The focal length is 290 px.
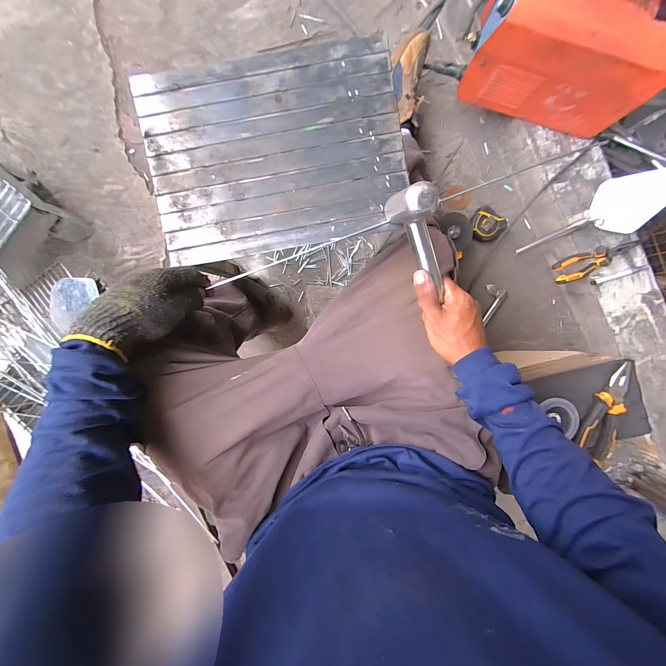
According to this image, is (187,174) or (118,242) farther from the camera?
(118,242)

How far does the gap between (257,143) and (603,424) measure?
717mm

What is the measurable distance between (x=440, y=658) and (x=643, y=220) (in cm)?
88.4

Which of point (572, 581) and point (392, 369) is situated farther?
point (392, 369)

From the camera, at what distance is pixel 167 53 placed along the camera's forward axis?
2.471 ft

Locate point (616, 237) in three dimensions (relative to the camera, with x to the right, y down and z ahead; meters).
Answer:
(0.664, -0.223, 0.676)

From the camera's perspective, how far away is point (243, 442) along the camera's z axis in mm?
371

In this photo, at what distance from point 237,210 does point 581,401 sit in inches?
25.42

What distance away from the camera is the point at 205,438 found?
351 mm

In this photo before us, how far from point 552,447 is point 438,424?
0.404 feet

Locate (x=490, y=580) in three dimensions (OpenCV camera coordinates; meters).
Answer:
(0.111, 0.174, 0.203)

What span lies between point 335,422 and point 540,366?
39.6 centimetres

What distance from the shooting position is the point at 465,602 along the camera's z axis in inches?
7.36

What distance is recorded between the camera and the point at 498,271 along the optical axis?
78.3 centimetres

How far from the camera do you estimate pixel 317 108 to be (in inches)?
15.22

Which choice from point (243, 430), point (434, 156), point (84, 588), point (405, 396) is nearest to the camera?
point (84, 588)

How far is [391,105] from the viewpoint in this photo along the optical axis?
1.275ft

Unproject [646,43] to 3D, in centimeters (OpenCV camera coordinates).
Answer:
(50.3, -46.5, 46.5)

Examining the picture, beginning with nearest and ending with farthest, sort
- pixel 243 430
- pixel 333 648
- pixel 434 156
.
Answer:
pixel 333 648
pixel 243 430
pixel 434 156

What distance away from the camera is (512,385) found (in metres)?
0.316

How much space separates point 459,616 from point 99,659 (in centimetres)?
26.8

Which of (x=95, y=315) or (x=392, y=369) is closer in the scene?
(x=95, y=315)

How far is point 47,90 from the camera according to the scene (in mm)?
766
